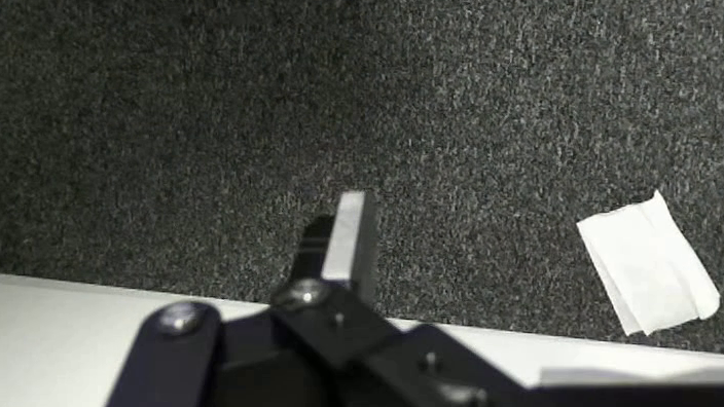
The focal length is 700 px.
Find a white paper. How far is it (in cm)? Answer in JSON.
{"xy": [656, 281], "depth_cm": 103.9}
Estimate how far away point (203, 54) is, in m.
1.035
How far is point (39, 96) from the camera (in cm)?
105.3
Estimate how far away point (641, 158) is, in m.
1.035
